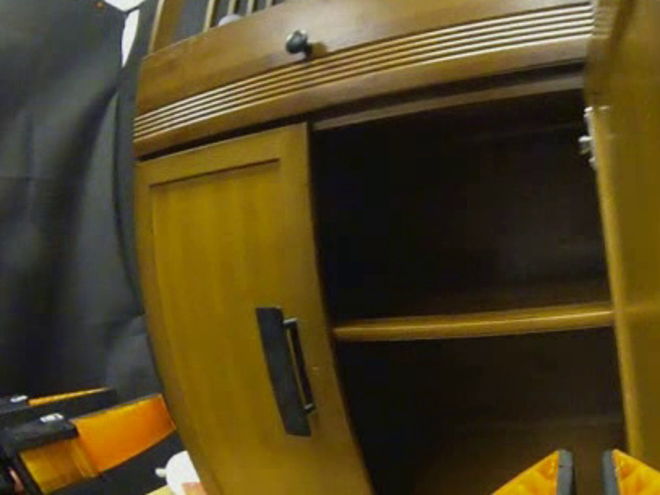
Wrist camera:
What's the front-to-back distance from the spot at pixel x=229, y=60 to the spot at pixel x=482, y=179, relative to the camera? Reply in plain English.
Around 20.8cm deeper.

How far away does the spot at pixel x=208, y=140 sit from the point where this was shot? Reply in plain English.
Somewhere near 54.4cm.

Find the distance between the spot at pixel x=503, y=218 and the camera. Reply in plain English.
72.5cm from the camera.

Quick one: the spot at pixel x=372, y=305 nearer the lens than the spot at pixel x=453, y=258?
Yep.

